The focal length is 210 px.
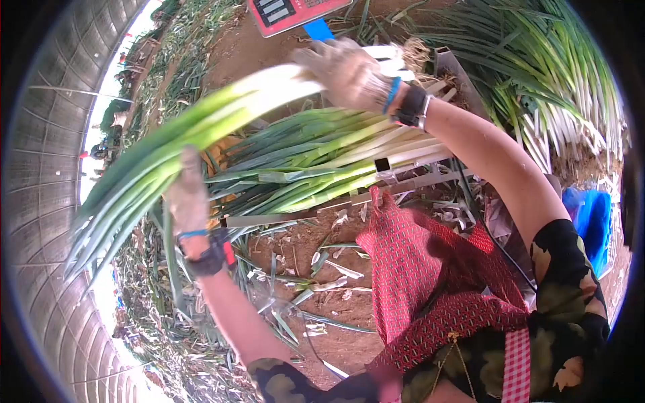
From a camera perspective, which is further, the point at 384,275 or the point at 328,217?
the point at 328,217

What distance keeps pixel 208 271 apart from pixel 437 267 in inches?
17.31

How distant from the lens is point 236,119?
0.238m

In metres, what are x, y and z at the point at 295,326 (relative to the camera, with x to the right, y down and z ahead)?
(-0.150, 0.712, 1.009)

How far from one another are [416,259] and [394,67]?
0.381m

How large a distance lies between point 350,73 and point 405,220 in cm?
29.8

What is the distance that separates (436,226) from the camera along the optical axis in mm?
602

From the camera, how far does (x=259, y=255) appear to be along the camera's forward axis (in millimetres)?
1126

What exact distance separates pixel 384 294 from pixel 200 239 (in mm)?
381

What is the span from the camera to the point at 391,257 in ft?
1.278

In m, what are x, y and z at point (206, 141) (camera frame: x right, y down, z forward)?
(-0.150, -0.076, 0.230)

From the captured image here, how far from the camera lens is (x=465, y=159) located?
8.54 inches

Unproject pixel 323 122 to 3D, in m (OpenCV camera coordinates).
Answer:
(0.005, -0.244, 0.612)

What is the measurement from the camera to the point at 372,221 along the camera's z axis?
427mm

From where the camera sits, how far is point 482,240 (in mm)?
501

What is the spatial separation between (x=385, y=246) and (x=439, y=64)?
0.515 meters

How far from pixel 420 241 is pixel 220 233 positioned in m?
0.397

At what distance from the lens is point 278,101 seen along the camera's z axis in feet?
0.803

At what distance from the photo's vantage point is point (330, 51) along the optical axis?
0.724ft
